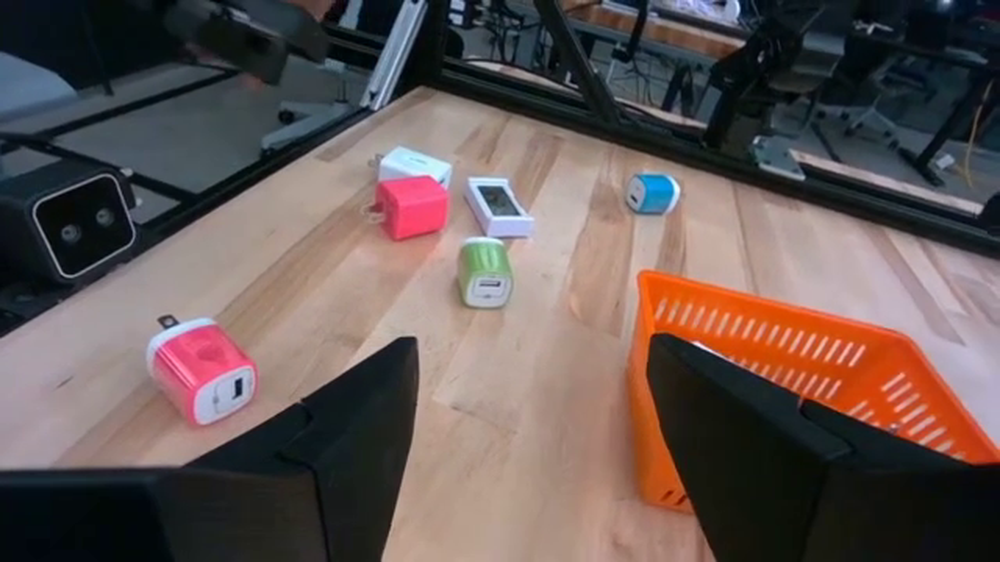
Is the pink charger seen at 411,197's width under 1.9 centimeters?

Nope

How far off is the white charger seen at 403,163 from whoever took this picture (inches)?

15.2 inches

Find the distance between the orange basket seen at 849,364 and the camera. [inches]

11.1 inches

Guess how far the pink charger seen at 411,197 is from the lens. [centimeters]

33.5 centimeters

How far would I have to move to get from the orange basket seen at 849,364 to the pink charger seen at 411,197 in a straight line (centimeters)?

27.8 centimeters

